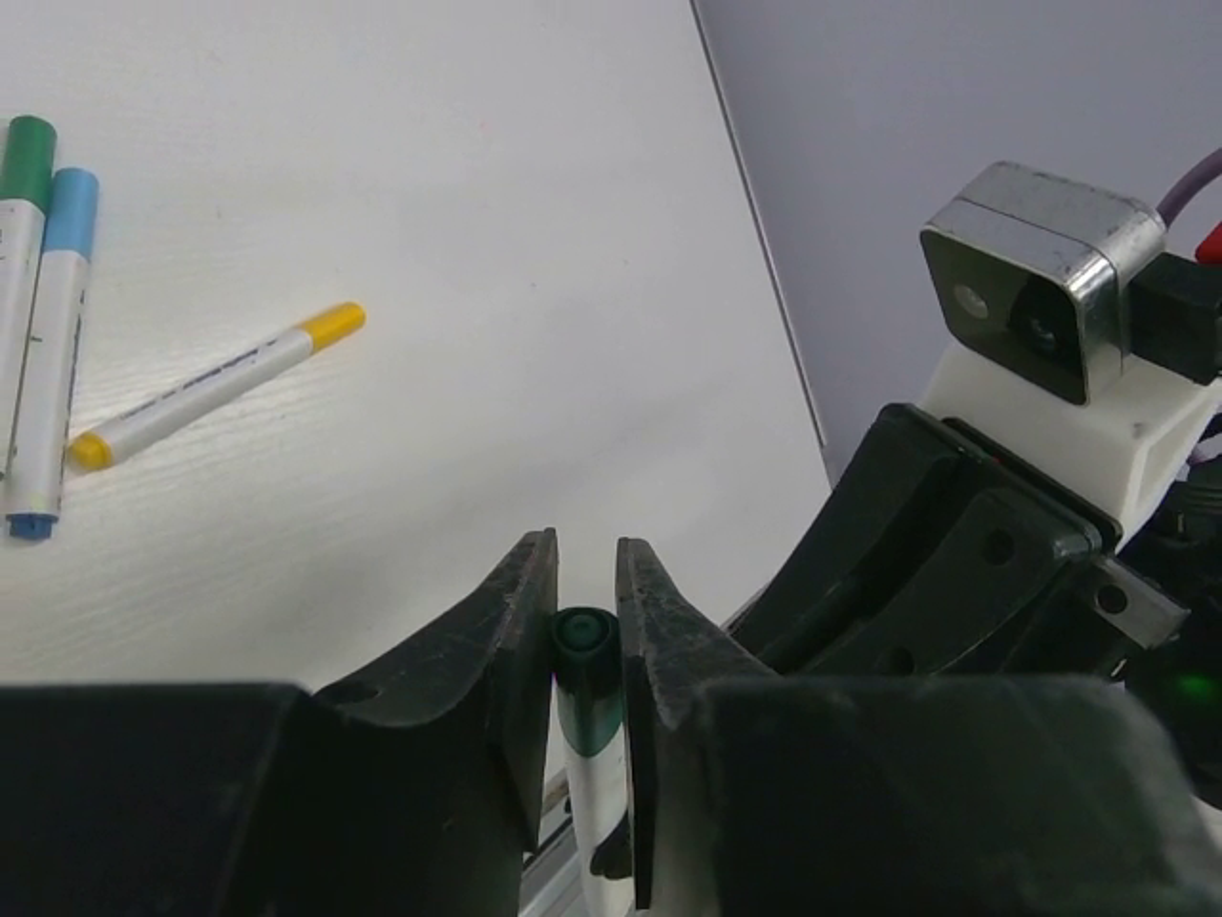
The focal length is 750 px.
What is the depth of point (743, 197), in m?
0.621
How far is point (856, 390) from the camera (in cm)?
69.0
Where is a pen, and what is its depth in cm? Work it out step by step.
Position in the image: (163, 415)
Edges: (73, 463), (361, 308)
Apparent span = sqrt((361 - 73)**2 + (463 - 308)**2) = 327 px
True span ~ 12.2 cm
Distance from the camera = focal length * true span / apparent span = 750 * 12.2 / 327 = 28.0 cm
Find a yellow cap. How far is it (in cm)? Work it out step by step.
Position in the image: (340, 319)
Edges: (312, 335), (363, 310)
Apparent span = sqrt((363 - 312)**2 + (335 - 310)**2) = 57 px
True span ~ 2.5 cm
Distance from the camera = focal length * true span / apparent span = 750 * 2.5 / 57 = 32.9 cm
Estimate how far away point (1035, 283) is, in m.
0.141
